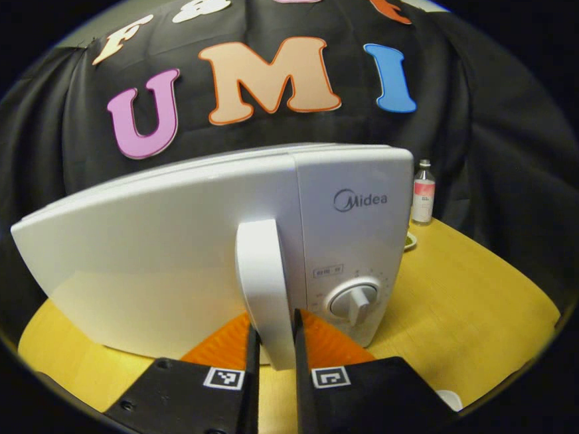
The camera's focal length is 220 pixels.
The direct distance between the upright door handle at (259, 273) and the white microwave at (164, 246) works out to 6.3cm.
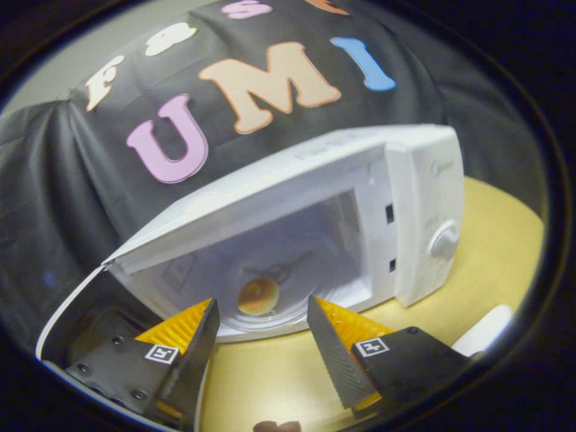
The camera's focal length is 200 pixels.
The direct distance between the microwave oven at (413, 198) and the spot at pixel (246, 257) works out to 36.8cm.
